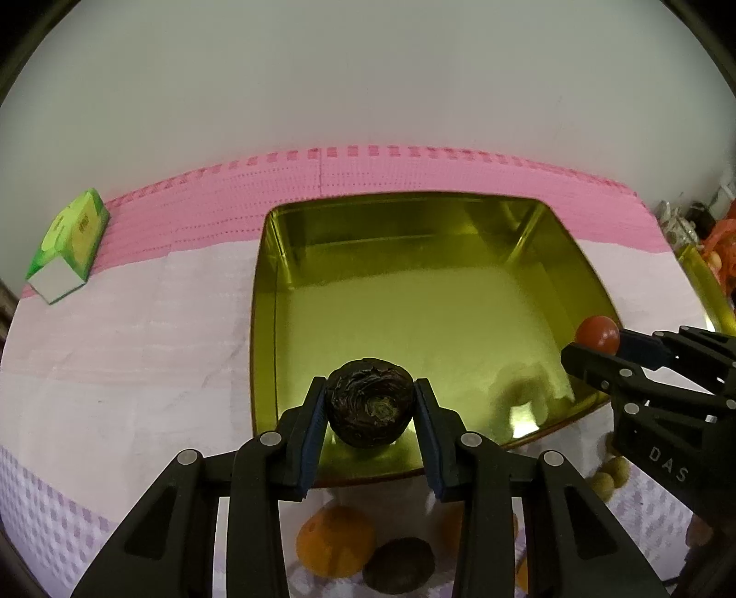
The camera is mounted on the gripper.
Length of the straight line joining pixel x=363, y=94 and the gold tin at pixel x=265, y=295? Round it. about 0.27 m
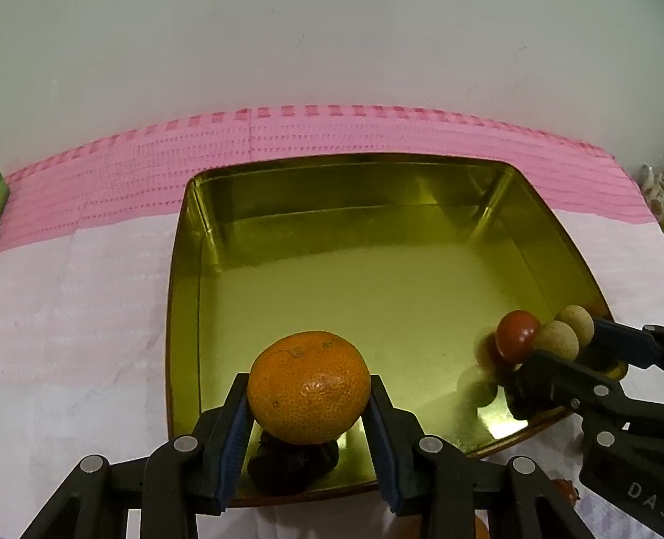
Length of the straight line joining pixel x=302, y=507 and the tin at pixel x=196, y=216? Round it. about 0.17 m
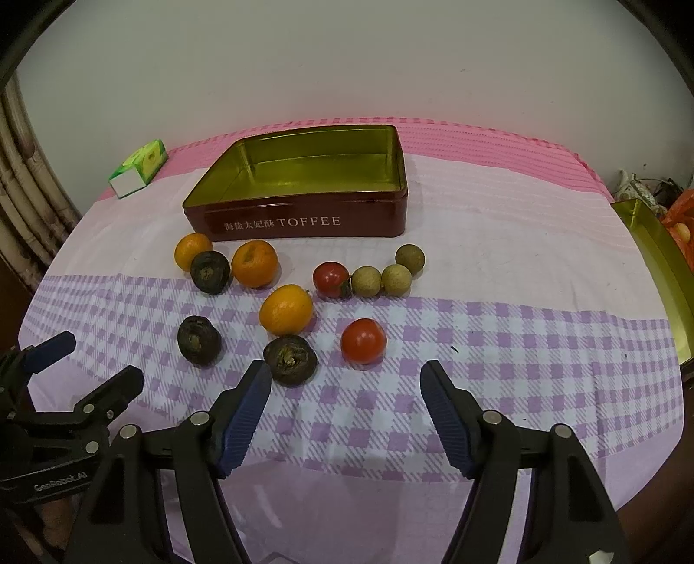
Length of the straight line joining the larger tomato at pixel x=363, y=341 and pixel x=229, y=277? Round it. about 0.15 m
